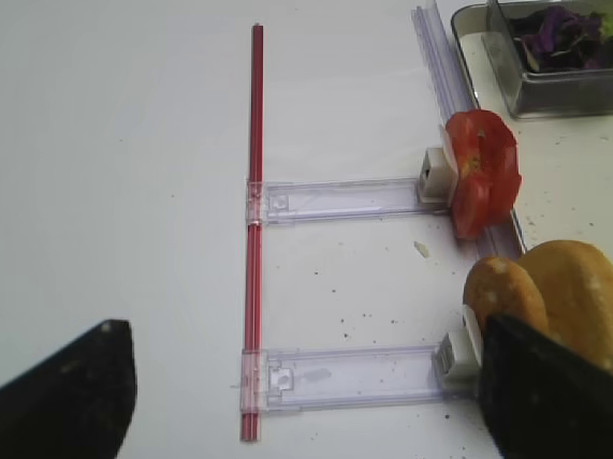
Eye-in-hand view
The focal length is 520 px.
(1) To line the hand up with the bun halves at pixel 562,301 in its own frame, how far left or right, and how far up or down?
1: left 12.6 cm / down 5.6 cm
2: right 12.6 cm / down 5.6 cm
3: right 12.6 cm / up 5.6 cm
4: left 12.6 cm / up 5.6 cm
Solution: 2
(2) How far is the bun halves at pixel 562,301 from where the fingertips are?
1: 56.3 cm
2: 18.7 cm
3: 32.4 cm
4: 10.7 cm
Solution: 2
